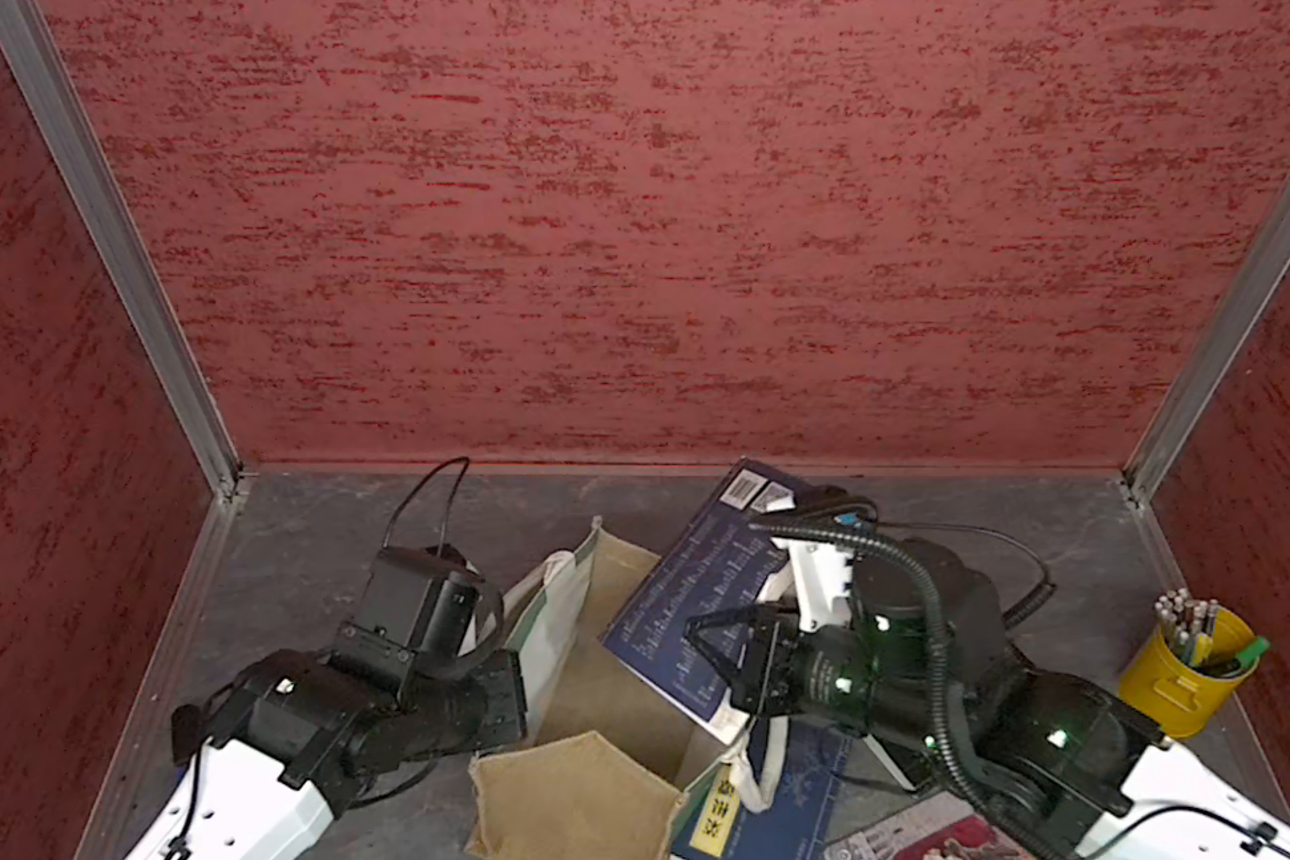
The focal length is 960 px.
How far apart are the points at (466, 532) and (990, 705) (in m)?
0.77
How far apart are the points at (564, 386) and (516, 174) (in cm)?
27.4
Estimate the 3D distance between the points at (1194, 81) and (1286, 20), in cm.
7.8
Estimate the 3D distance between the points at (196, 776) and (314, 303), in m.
0.73
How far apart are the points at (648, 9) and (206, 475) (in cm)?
78.5
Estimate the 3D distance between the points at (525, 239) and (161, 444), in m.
0.51
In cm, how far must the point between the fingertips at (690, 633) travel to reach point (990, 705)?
22.3
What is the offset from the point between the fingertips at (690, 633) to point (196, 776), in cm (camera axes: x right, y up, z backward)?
-25.3, -5.5, 21.2
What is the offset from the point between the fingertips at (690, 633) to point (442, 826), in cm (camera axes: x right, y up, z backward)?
-22.9, -20.6, -25.1
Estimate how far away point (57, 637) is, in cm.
92.7
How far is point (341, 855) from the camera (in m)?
0.91
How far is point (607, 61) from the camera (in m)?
0.86
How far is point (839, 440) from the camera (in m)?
1.22
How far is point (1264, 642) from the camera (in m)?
0.92
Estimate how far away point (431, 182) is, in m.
0.95
